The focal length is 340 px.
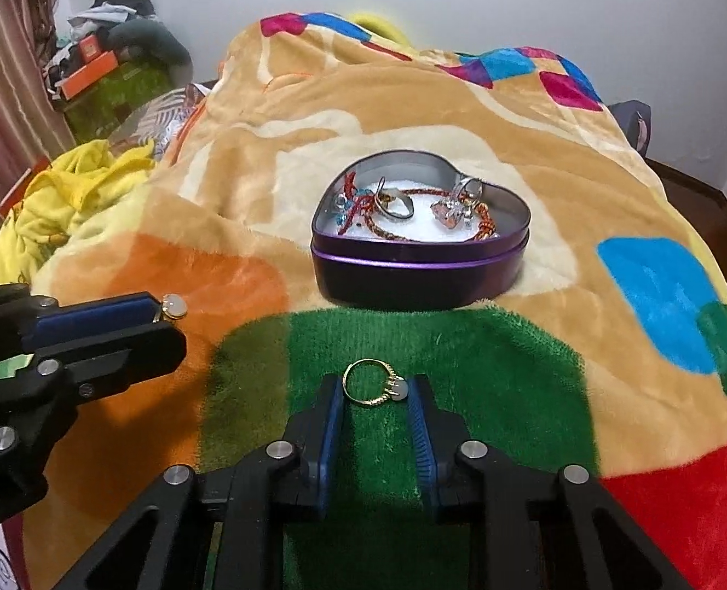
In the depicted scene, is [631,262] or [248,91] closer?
[631,262]

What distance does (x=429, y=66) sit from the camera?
29.2 centimetres

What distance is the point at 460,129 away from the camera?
23.5 centimetres

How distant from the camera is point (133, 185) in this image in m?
0.420

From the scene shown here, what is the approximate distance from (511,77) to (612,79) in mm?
1016

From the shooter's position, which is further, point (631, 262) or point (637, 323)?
point (631, 262)

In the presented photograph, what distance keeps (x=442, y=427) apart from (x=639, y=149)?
145.6 cm

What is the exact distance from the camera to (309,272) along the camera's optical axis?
16.5 cm

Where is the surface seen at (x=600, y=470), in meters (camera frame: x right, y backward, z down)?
(0.086, -0.088, 0.063)

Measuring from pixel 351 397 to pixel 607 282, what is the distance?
14.3 cm

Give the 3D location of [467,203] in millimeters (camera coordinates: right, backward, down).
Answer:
(53, -164, -47)

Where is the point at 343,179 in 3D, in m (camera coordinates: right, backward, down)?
(-0.011, -0.169, -0.061)

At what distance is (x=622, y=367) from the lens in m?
0.111

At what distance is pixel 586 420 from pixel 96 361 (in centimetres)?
16.4

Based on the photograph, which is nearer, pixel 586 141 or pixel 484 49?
pixel 586 141

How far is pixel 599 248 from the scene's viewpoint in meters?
0.160

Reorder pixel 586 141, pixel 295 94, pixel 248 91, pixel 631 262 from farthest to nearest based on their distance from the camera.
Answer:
1. pixel 248 91
2. pixel 586 141
3. pixel 295 94
4. pixel 631 262

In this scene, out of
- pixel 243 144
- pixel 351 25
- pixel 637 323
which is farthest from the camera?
pixel 351 25

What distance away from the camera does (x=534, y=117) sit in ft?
0.836

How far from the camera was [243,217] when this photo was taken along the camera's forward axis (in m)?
0.201

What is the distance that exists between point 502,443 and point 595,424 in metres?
0.038

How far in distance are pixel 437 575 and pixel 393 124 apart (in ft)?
0.913

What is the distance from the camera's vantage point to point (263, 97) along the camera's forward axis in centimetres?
42.6
